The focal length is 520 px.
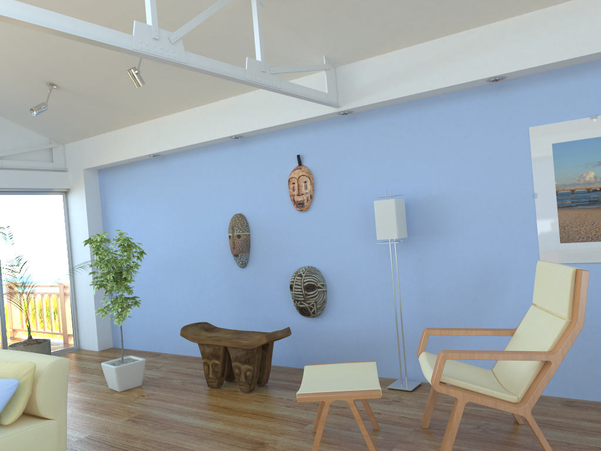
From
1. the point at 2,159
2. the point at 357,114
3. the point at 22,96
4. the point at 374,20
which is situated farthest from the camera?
the point at 2,159

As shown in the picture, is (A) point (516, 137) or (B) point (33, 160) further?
(B) point (33, 160)

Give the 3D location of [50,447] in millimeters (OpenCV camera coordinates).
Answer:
(-1412, 1253, 2943)

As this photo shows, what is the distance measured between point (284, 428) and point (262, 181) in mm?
2344

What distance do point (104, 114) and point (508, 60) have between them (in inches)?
159

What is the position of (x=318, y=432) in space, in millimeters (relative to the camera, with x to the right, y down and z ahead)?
(93, 1078, 2712)

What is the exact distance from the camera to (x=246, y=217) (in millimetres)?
5077

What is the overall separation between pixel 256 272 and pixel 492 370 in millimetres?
2505

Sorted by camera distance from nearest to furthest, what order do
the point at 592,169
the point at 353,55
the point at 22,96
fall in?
the point at 592,169 → the point at 353,55 → the point at 22,96

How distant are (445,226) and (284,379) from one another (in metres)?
1.89

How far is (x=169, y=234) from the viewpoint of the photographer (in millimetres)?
5728

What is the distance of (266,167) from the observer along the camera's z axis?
4.90 metres

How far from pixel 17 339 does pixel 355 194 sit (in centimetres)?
429

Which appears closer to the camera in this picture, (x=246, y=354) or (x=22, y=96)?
(x=246, y=354)

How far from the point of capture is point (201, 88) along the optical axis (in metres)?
4.76

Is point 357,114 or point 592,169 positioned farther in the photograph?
point 357,114

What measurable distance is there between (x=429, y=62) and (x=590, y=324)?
2.09m

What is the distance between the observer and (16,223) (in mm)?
5999

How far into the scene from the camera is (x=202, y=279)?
5.47 meters

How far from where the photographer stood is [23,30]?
426cm

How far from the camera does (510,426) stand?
3.13 metres

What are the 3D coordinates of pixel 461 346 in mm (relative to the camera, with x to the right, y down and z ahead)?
(1211, 911, 3912)

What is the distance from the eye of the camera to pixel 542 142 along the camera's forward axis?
138 inches
